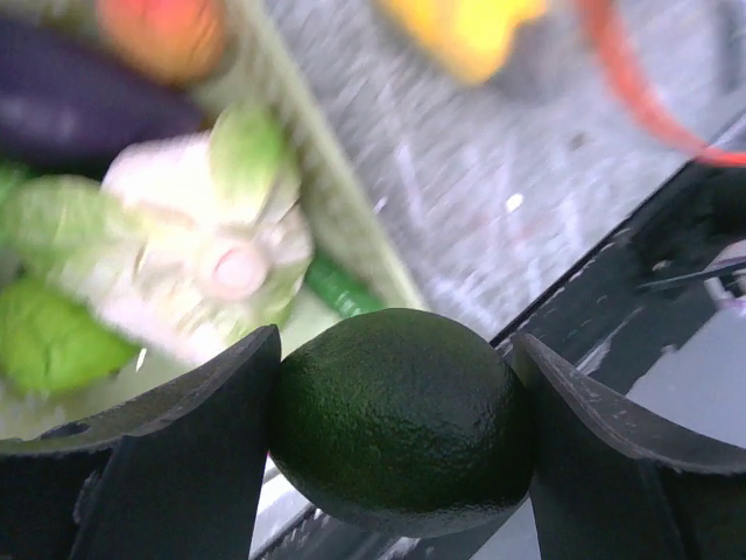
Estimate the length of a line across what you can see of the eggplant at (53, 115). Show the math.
Real size: about 6.3 cm
Edges: (37, 168), (76, 42)
Size in pixels = sqrt((76 - 37)^2 + (168 - 42)^2) = 132 px
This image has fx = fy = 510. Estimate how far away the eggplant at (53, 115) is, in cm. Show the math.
Depth = focal length * real size / size in pixels = 510 * 6.3 / 132 = 24.3 cm
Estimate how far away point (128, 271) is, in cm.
22.6
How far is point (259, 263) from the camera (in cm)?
24.2
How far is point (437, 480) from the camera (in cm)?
10.4
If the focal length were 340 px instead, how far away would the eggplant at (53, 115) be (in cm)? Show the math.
Depth = focal length * real size / size in pixels = 340 * 6.3 / 132 = 16.2 cm
